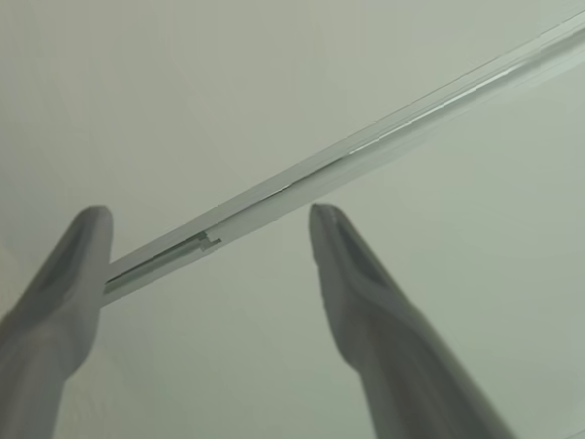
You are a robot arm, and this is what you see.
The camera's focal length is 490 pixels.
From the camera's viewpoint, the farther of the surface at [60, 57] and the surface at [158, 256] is the surface at [158, 256].
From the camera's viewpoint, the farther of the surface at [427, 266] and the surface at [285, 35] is the surface at [427, 266].
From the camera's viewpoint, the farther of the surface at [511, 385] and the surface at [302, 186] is the surface at [511, 385].
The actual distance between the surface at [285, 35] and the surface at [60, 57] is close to 0.297 m.
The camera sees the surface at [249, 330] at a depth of 0.899 m.
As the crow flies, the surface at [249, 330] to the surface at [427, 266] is 0.333 m.
